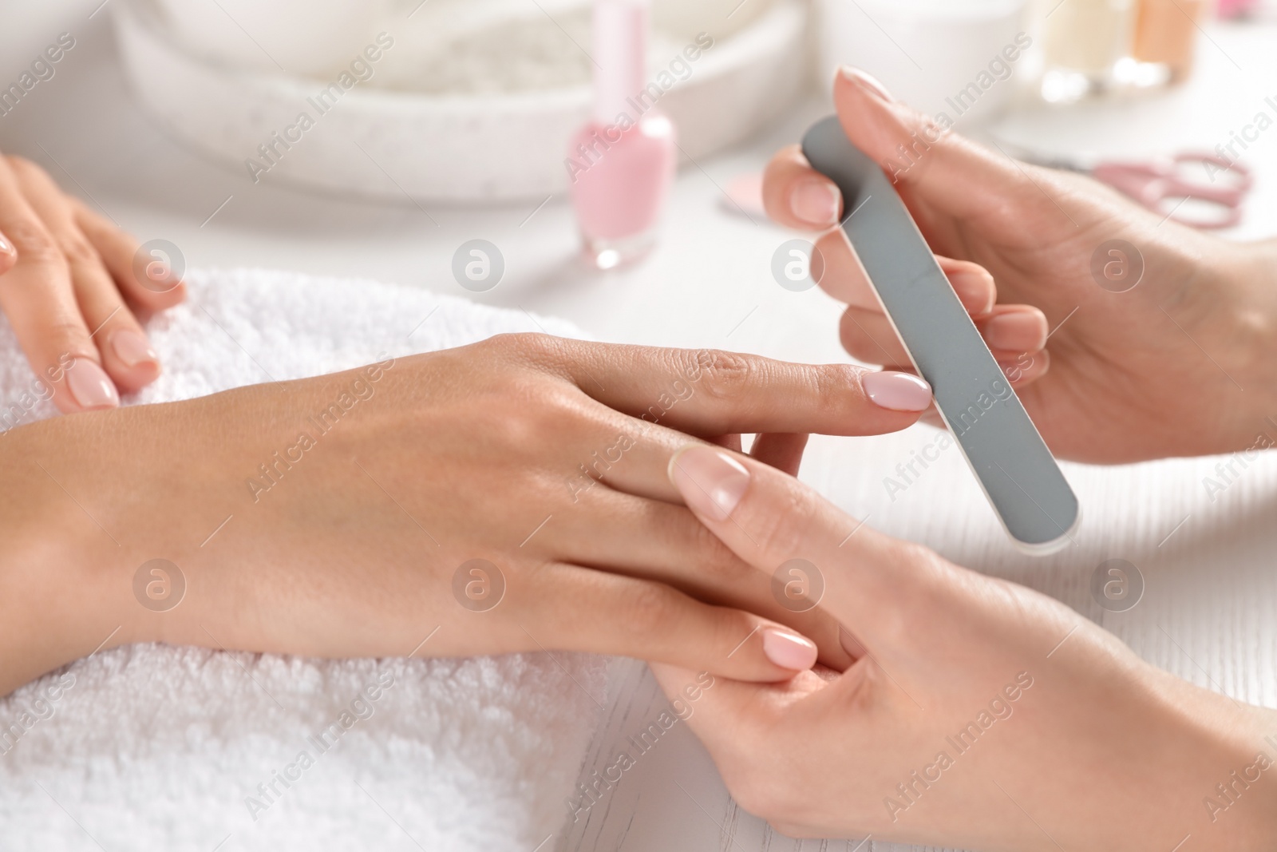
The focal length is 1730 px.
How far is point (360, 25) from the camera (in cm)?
61.1
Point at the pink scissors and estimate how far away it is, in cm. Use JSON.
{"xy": [1172, 183], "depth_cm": 58.8}
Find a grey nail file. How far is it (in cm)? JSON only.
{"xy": [948, 350], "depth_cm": 39.9}
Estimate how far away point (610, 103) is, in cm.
55.4
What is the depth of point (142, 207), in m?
0.598
